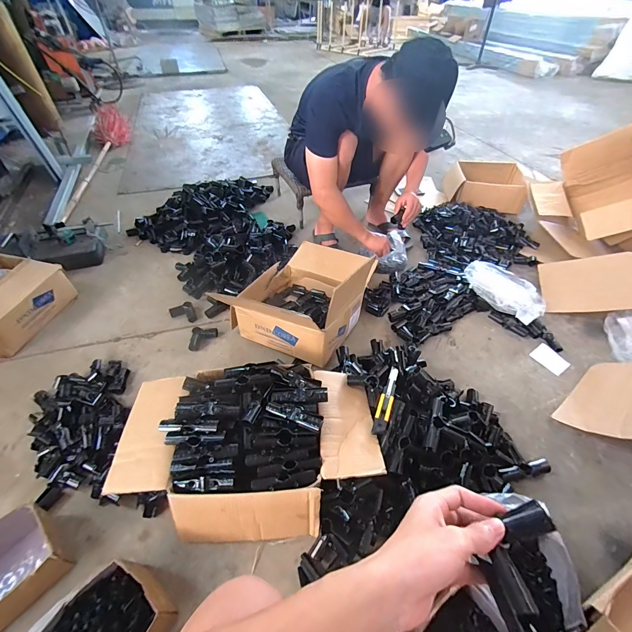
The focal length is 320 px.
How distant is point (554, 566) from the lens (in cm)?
65.4

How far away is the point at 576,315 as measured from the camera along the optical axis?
1.20 m

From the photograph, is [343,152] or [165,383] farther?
[343,152]

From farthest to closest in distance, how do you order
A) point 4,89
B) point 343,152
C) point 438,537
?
1. point 4,89
2. point 343,152
3. point 438,537

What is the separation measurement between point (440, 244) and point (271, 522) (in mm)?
1283

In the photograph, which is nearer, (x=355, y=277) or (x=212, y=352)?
(x=355, y=277)

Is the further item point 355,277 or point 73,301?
point 73,301

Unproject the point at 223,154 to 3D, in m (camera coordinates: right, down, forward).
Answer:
(-0.646, -1.128, 2.237)

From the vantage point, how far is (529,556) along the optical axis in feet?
2.21

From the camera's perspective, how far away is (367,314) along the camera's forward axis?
117.5cm

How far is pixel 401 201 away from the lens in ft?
4.22

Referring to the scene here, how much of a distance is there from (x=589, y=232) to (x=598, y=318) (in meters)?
0.54

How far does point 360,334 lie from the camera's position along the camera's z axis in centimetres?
111.0

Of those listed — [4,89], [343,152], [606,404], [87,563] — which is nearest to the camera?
[87,563]

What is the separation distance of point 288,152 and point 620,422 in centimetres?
142.3

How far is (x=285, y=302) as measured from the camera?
3.581 ft

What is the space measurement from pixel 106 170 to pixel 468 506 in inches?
100.45

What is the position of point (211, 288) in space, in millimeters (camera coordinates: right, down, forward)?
(-388, -103, 1189)

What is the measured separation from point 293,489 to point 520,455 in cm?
59.7

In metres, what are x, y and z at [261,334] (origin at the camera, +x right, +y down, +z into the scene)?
(-0.172, 0.059, 1.017)

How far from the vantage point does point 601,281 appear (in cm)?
121.1

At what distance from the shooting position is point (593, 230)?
146.1 cm

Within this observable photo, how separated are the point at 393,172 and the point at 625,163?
1.14 m
